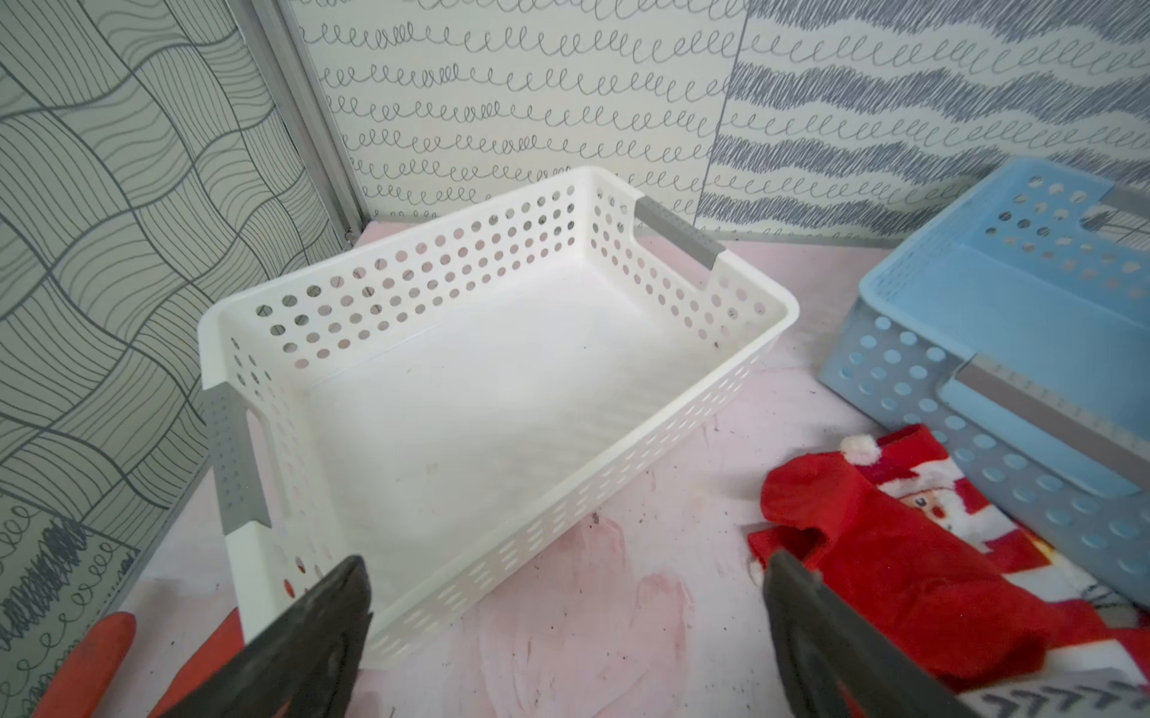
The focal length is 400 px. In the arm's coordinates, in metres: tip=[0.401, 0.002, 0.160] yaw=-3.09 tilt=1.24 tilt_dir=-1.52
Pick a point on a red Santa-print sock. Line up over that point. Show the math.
Red Santa-print sock: pixel (902, 559)
Where the gripper would land: (569, 674)
Offset right in the picture ≈ 0.166 m
Offset up in the picture ≈ 0.038 m
Picture right, in the arm's axes = (cos(yaw), sin(yaw)) = (cos(-3.09), sin(-3.09)) = (-0.999, -0.052)
Picture up, in the arm's axes = (-sin(yaw), cos(yaw)) = (0.052, -0.999)
Move = offset right · picture right + offset up · picture up = 0.166 · (-0.999, -0.052) + 0.038 · (0.052, -0.999) = (-0.164, -0.047) m
New position = tip + move = (0.401, 0.002) + (-0.164, -0.047) = (0.237, -0.045) m
Length of the move = √((-0.164)² + (-0.047)²) = 0.171 m
Lined up already (within 0.02 m)? 0.171 ≥ 0.02, so no
